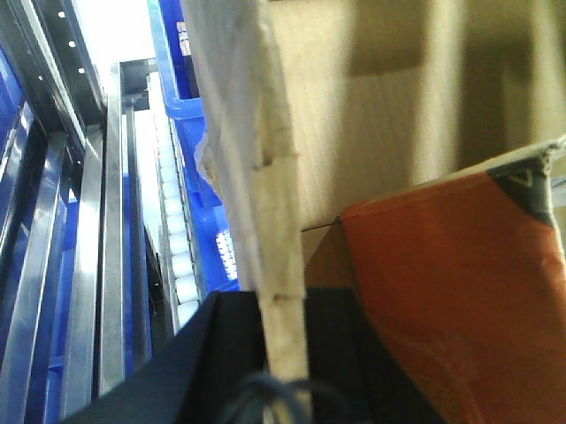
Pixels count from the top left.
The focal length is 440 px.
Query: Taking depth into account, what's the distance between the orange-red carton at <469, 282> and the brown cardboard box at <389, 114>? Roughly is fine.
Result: About 15 centimetres
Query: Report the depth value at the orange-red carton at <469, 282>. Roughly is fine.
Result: About 17 centimetres
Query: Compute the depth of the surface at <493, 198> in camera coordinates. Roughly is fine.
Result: About 14 centimetres
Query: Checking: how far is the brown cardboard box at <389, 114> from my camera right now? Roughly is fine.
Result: About 29 centimetres
